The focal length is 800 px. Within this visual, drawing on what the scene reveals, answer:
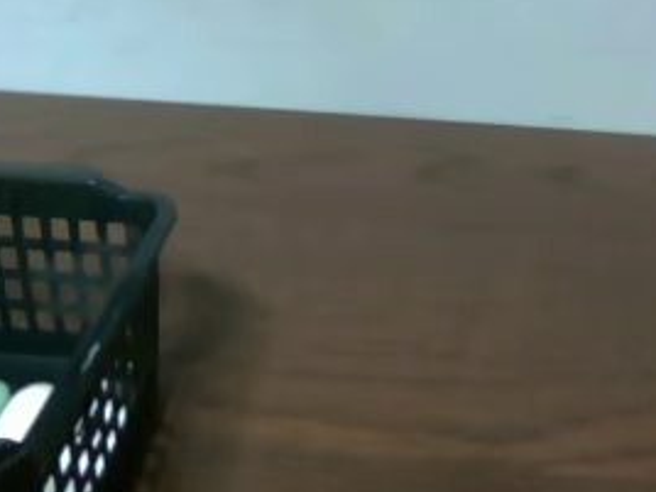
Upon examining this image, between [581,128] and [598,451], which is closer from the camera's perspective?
[598,451]

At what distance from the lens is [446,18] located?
56.8 cm

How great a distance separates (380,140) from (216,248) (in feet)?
0.590

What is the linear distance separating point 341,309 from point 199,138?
0.761ft

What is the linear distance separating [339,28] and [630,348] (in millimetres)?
323

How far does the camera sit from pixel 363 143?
585 mm

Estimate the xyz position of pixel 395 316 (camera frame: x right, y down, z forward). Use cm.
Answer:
(3.6, 3.6, 40.8)

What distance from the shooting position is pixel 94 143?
580mm

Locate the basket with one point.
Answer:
(99,299)

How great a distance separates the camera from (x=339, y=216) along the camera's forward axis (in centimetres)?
49.4

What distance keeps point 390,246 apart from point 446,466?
16.9cm

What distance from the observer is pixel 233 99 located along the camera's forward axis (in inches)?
24.63

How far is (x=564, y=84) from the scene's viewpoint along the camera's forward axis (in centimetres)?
58.6

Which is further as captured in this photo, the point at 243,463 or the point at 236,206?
the point at 236,206

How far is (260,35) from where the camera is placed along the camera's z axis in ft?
1.943

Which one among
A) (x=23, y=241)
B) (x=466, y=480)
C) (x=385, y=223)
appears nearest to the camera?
(x=466, y=480)

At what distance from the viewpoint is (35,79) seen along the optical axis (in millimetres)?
641

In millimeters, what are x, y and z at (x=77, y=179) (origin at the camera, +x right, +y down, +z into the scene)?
(-101, -27, 336)
